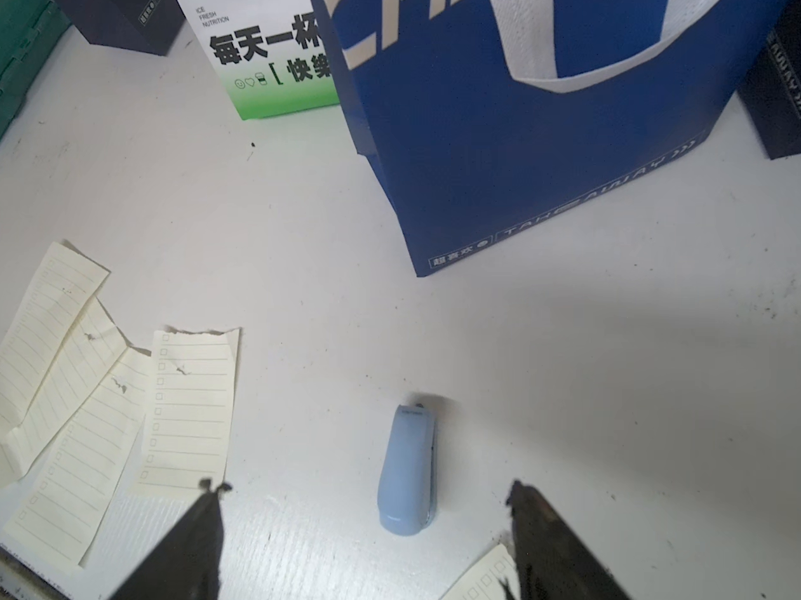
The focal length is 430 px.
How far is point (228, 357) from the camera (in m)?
0.309
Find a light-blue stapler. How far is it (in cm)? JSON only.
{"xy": [407, 468], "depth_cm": 22.7}
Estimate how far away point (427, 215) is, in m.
0.230
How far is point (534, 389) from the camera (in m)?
0.250
